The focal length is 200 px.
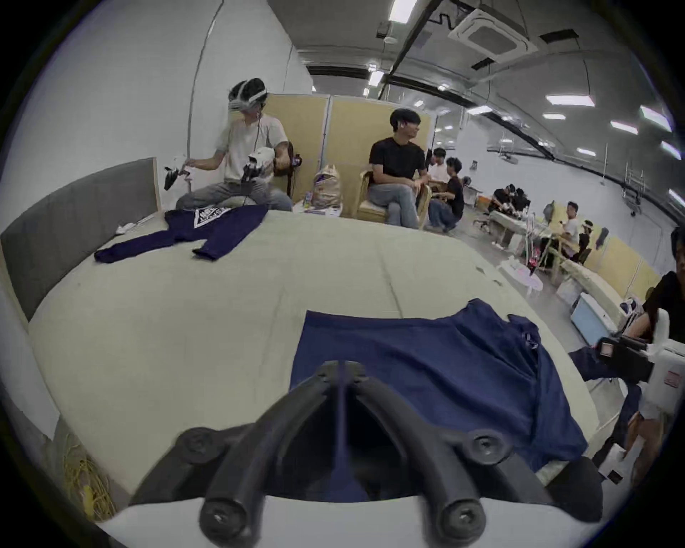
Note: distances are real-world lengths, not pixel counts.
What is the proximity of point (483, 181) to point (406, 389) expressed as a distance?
8.931m

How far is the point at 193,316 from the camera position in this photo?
0.351 m

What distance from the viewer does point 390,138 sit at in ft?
4.645

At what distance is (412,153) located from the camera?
1406 millimetres

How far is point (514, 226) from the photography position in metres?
2.776

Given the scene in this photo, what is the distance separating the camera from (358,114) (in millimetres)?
1518

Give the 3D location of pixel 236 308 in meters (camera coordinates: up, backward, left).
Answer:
(-0.072, -0.398, 0.231)

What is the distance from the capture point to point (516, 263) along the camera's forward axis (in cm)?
89.5

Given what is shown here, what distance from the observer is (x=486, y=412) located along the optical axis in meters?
0.233

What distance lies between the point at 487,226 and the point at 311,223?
14.152ft

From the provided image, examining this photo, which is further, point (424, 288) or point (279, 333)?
point (424, 288)

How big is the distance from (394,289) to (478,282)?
385mm

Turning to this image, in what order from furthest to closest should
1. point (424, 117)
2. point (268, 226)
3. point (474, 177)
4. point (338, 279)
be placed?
point (474, 177), point (424, 117), point (268, 226), point (338, 279)

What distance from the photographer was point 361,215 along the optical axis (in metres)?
1.525

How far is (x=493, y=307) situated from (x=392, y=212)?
3.235ft

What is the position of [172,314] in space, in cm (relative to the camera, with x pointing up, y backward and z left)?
(-8.8, -33.9, 37.5)

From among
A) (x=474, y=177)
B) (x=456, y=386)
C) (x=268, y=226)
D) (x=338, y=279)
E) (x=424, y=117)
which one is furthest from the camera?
(x=474, y=177)

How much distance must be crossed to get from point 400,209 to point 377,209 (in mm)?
209

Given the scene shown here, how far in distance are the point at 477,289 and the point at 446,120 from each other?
801.1 centimetres

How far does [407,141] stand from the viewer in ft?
4.486

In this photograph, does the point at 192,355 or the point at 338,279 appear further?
the point at 338,279

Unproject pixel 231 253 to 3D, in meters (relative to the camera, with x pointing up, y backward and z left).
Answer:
(0.069, -0.590, 0.359)
